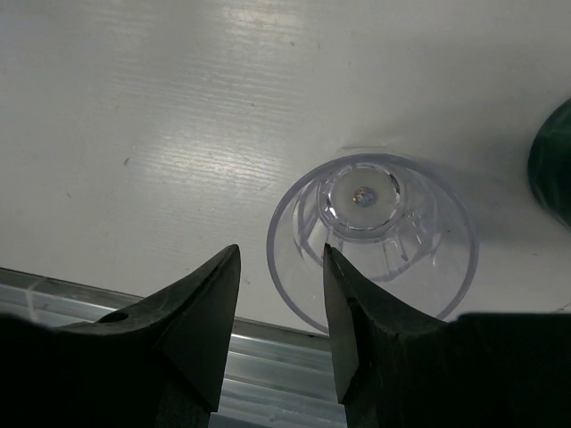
Input: Sideways move to line up with the dark green mug at column 558, row 160, please.
Output: Just about 14 centimetres right.
Input: tcp to the dark green mug at column 558, row 160 along the approach axis, how far
Output: Estimated 6 centimetres.
